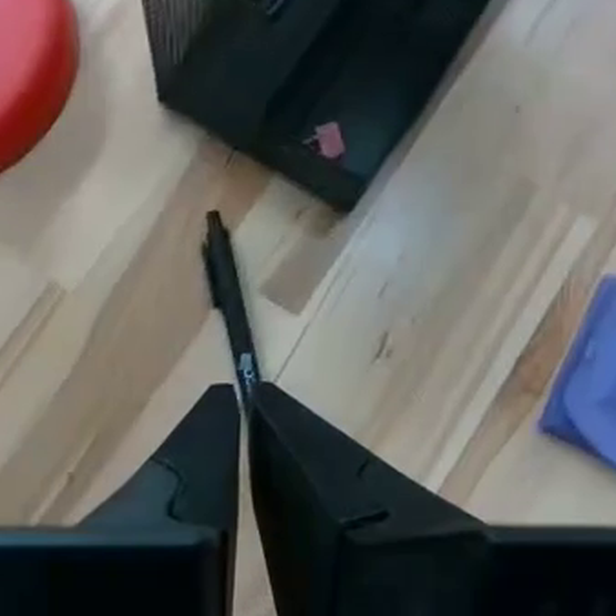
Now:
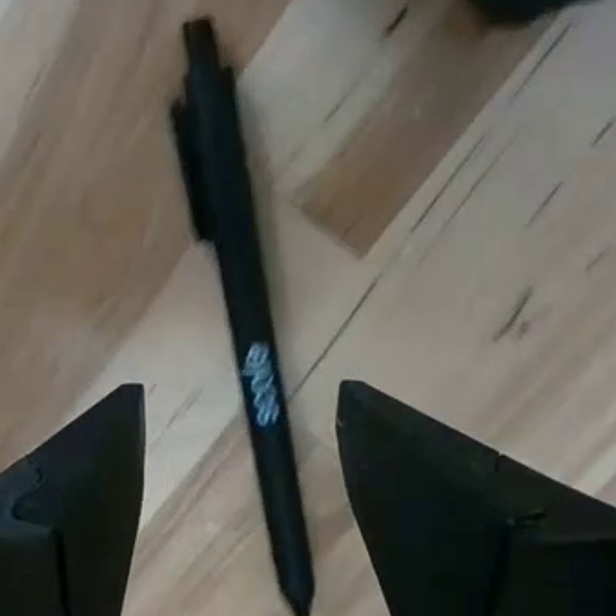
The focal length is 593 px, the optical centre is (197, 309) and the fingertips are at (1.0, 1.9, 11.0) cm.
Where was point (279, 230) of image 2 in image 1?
[254, 303]
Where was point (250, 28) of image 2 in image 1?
[236, 215]
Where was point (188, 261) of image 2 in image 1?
[210, 318]
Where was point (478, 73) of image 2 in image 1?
[338, 234]
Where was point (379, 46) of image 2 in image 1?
[293, 224]
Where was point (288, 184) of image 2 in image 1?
[257, 283]
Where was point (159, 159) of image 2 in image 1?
[196, 271]
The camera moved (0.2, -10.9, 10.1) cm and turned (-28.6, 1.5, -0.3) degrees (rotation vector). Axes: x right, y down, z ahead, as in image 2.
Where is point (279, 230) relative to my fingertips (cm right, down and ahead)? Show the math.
Match in image 1: (254, 303)
Lens distortion: small
Corrected for the turn = (254, 303) rotated by (28.6, -1.5, 0.3) degrees = (246, -21)
Parallax in y = -21 - 230 = -251 px
Pixels from centre = -21 - 309 = -330 px
Depth = (focal length · move down - pixels from centre · move ahead) / parallax = (593 · (-10.9) - (-330) · 10.1) / (-251) = (-6463.7 - (-3333)) / (-251) = -3130.7 / (-251) = 12.5 cm
Right of the camera = (x - centre x) · depth / focal length = (279 - 197) · 12.5 / 593 = 1.7 cm
Down from the camera = (y - centre y) · depth / focal length = (230 - 309) · 12.5 / 593 = -1.7 cm
Offset = (right, down, depth) - fingertips = (1.7, -1.7, 12.5) - (1.0, 1.9, 11.0) = (0.7, -3.6, 1.5) cm
Between the fingers? no
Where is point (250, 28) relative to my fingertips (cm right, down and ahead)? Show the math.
Match in image 1: (236, 215)
Lens distortion: small
Corrected for the turn = (236, 215) rotated by (28.6, -1.5, 0.3) degrees = (229, -147)
Parallax in y = -147 - 28 = -175 px
Pixels from centre = -147 - 309 = -456 px
Depth = (focal length · move down - pixels from centre · move ahead) / parallax = (593 · (-10.9) - (-456) · 10.1) / (-175) = (-6463.7 - (-4605.6)) / (-175) = -1858.1 / (-175) = 10.6 cm
Right of the camera = (x - centre x) · depth / focal length = (250 - 197) · 10.6 / 593 = 0.9 cm
Down from the camera = (y - centre y) · depth / focal length = (28 - 309) · 10.6 / 593 = -5.0 cm
Offset = (right, down, depth) - fingertips = (0.9, -5.0, 10.6) - (1.0, 1.9, 11.0) = (-0.1, -6.9, -0.4) cm
Between the fingers? no
